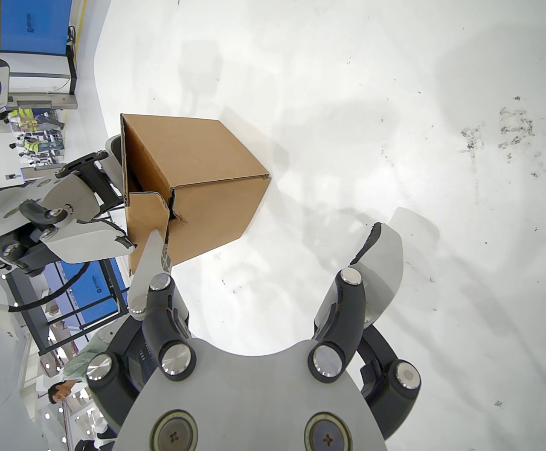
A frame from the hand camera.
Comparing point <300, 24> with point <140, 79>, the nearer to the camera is point <300, 24>.
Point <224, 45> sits 0.16 m from the camera.
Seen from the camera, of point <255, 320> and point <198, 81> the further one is point <255, 320>.
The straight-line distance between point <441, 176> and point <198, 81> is 0.21 m.
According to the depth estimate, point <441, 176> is 0.09 m from the camera.
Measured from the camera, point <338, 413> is 0.05 m away.
